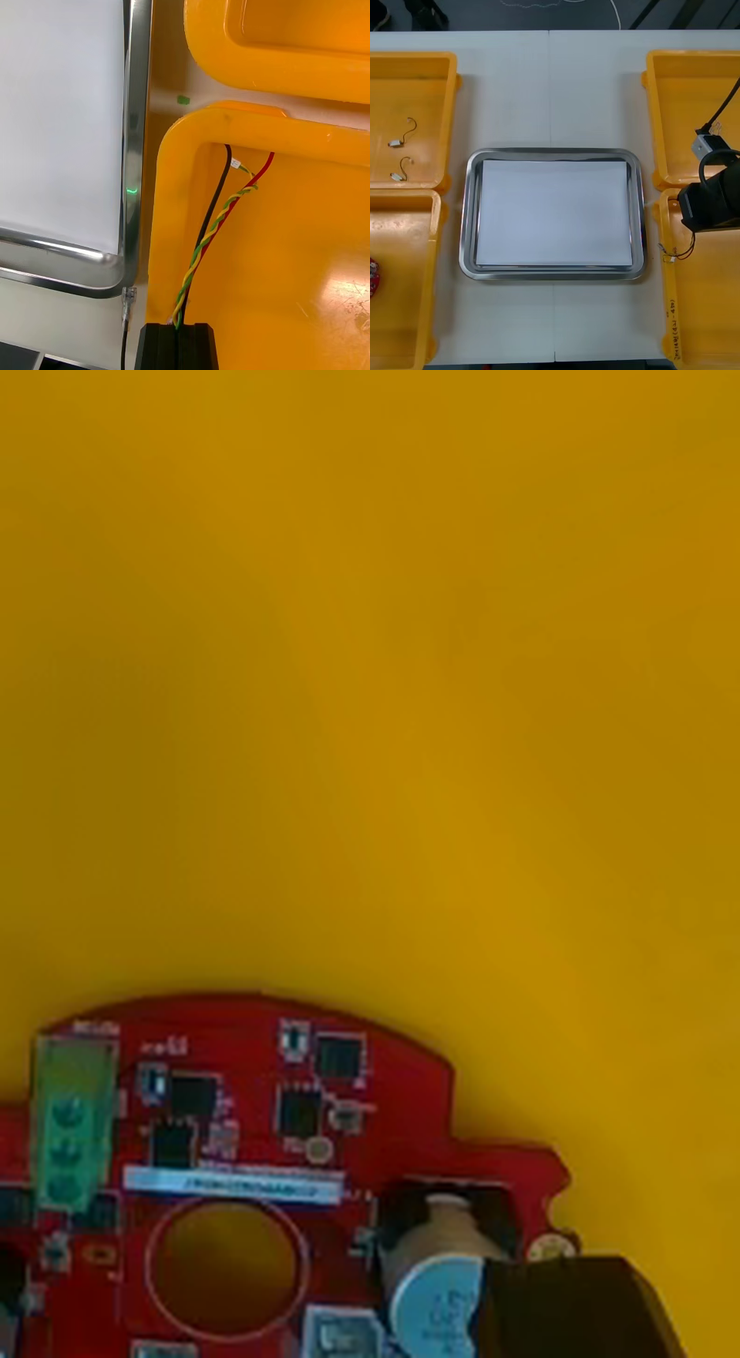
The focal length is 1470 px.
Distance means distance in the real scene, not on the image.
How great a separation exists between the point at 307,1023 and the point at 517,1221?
0.038 metres

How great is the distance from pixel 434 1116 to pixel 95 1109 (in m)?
0.044

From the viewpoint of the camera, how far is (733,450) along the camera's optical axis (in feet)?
0.551

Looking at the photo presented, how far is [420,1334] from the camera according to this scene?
7.46 inches

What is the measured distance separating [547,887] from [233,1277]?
67mm

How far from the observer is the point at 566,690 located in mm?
179

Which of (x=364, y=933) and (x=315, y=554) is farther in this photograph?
(x=364, y=933)

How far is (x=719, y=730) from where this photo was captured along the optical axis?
18.3 centimetres

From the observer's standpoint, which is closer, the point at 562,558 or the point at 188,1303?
the point at 562,558

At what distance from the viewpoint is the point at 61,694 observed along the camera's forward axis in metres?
0.173

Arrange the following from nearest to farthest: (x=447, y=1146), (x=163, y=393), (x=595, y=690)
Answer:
1. (x=163, y=393)
2. (x=595, y=690)
3. (x=447, y=1146)

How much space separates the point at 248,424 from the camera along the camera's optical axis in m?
0.161

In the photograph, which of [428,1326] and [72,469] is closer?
[72,469]

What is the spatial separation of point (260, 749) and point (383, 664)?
1.8 cm

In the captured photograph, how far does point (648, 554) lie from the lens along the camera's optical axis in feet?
0.565

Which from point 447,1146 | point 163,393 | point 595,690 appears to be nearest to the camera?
point 163,393

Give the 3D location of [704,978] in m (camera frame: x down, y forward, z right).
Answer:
(0.014, 0.198, 0.042)

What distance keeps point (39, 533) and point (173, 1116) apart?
0.254 feet

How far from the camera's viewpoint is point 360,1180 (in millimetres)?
200

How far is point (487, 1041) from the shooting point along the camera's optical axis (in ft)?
0.654

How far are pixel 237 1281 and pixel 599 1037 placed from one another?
58 millimetres

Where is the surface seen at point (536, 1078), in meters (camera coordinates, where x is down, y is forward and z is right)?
(0.027, 0.202, 0.021)

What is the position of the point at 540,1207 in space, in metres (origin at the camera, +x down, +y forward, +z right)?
(0.044, 0.205, 0.021)
